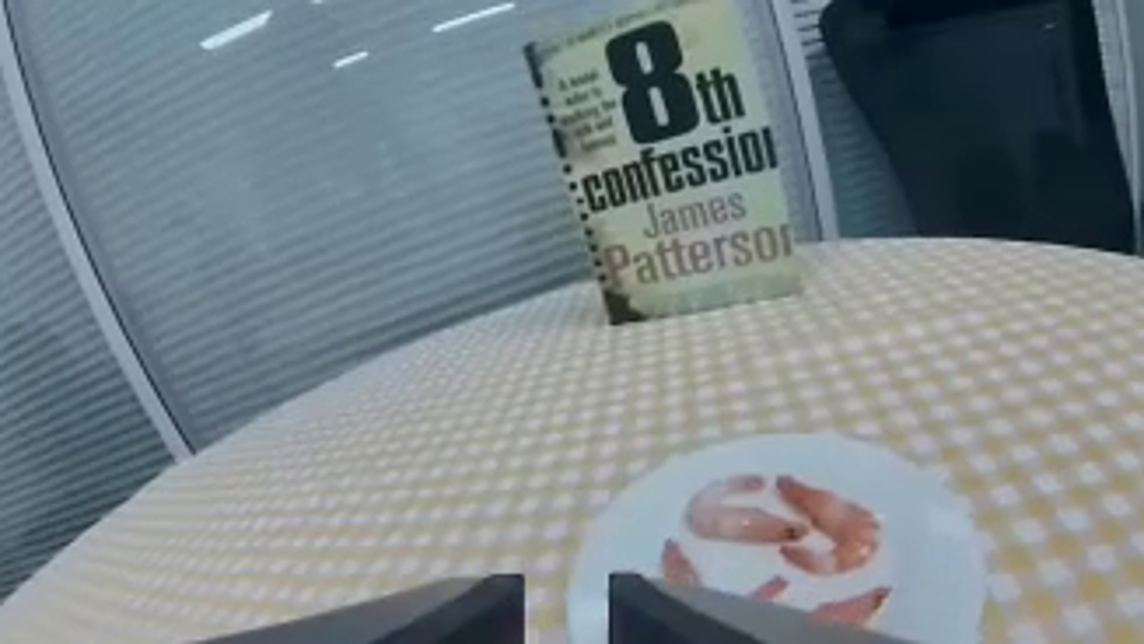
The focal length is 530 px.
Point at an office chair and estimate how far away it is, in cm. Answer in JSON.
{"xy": [991, 78], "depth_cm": 63.1}
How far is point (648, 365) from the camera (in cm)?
38.1
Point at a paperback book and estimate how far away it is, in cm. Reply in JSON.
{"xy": [680, 169], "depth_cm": 39.9}
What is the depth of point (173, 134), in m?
0.602
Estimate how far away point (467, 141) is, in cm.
68.3
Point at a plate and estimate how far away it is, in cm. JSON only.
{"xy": [942, 558], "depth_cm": 15.3}
